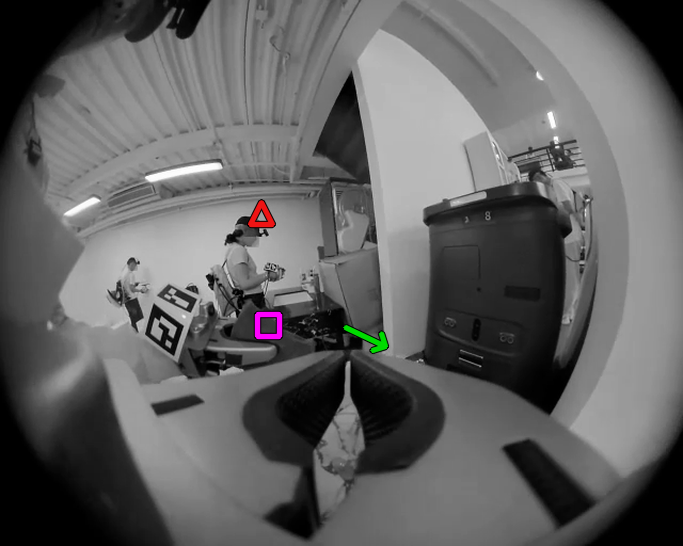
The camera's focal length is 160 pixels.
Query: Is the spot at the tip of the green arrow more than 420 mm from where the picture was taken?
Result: yes
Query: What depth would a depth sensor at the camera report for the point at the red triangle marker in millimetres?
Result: 2922
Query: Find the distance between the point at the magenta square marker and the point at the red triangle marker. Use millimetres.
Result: 3365
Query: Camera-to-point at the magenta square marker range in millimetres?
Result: 230
